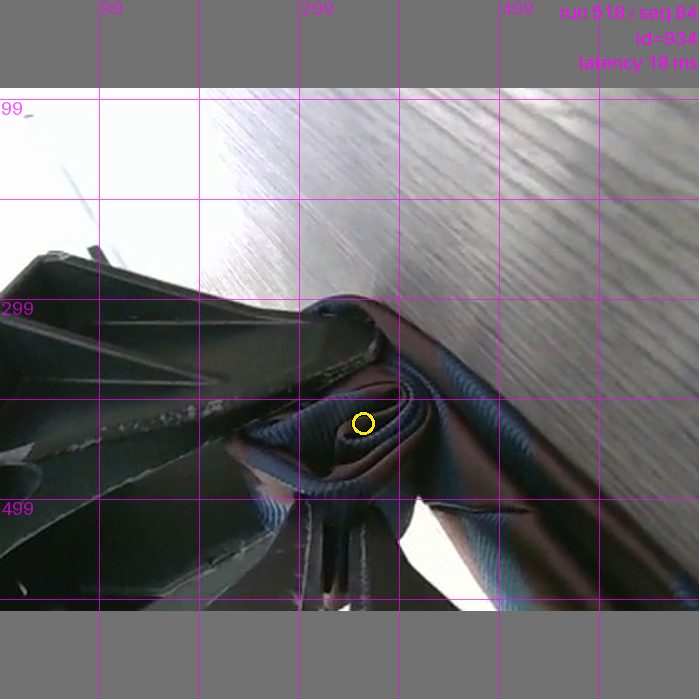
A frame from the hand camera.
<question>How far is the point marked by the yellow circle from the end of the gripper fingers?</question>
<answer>2.1 cm.</answer>
